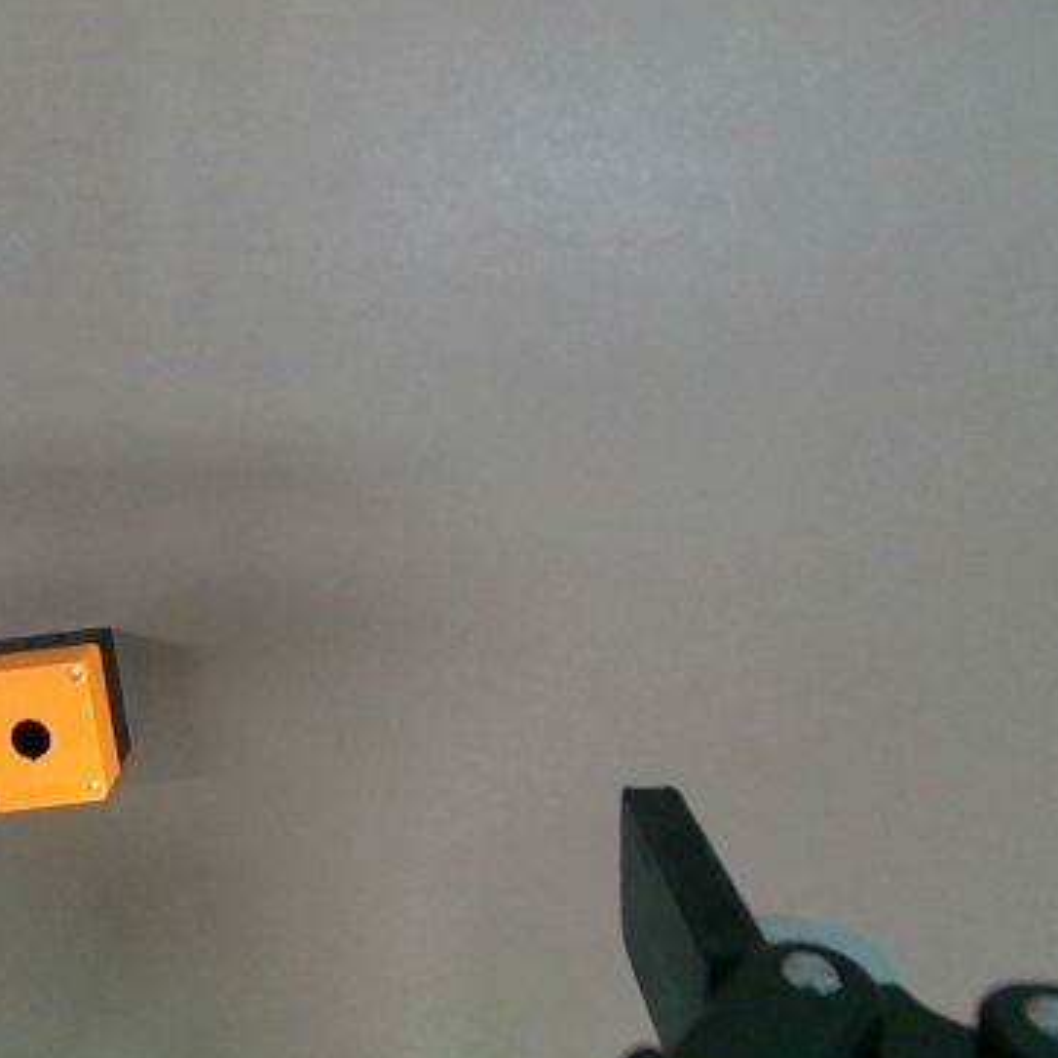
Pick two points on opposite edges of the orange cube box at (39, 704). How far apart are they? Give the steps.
Actual size ≈ 8.9 cm
Edge pixels: (30, 639), (54, 804)
Size in the image = √((54 - 30)² + (804 - 639)²) = 167 px
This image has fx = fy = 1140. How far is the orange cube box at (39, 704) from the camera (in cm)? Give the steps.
Distance = focal length × actual size / size in the image = 1140 × 8.9 / 167 = 60.8 cm
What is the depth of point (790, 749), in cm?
65.8
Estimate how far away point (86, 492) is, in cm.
64.7
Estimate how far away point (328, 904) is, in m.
0.674
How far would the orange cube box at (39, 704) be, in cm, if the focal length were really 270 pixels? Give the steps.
Distance = focal length × actual size / size in the image = 270 × 8.9 / 167 = 14.4 cm
